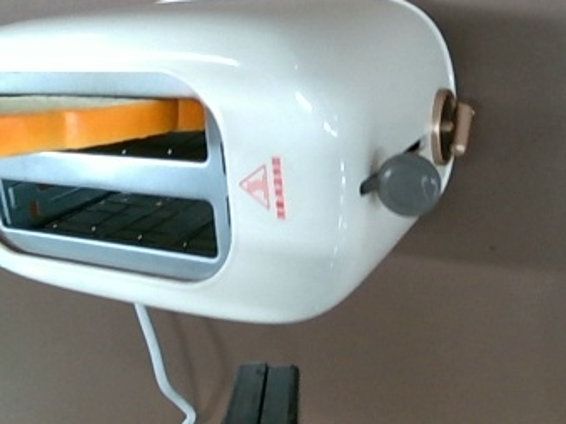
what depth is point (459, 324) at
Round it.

40 centimetres.

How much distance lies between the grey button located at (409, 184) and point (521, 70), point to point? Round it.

15 centimetres.

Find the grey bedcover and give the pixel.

I can't tell, because I don't see any grey bedcover.

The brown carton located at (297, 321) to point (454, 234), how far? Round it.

I can't see the brown carton here.

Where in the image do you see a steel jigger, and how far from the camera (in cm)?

I don't see any steel jigger in this image.

